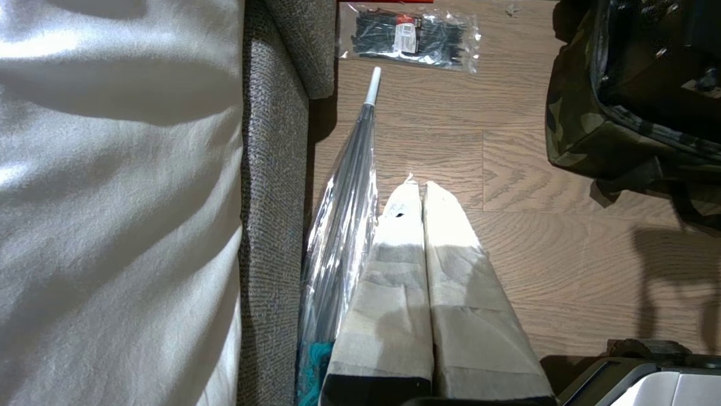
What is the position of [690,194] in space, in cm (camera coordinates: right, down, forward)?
(51.3, -1.4, 63.9)

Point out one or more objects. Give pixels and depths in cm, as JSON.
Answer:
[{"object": "soft green-tan-black camouflage bag", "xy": [582, 133], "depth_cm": 56.0}]

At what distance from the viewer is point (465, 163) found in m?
0.680

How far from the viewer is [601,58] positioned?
1.713 feet

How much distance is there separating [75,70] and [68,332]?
0.099 meters

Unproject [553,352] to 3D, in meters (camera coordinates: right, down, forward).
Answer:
(0.285, 0.223, 0.615)

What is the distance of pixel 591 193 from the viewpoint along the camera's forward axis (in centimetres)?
65.9

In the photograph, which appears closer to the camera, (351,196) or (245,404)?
(245,404)

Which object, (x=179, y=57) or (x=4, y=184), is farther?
(x=179, y=57)

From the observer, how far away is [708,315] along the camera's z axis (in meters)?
0.610

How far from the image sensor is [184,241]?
0.800 feet

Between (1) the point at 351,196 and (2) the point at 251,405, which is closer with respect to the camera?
(2) the point at 251,405

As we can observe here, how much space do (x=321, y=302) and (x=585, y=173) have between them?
1.501 feet

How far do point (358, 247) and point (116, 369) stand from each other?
0.447 m

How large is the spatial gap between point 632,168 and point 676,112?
119mm

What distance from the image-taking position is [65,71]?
0.161 meters

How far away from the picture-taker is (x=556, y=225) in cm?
65.1

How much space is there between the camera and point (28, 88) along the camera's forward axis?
0.485 ft
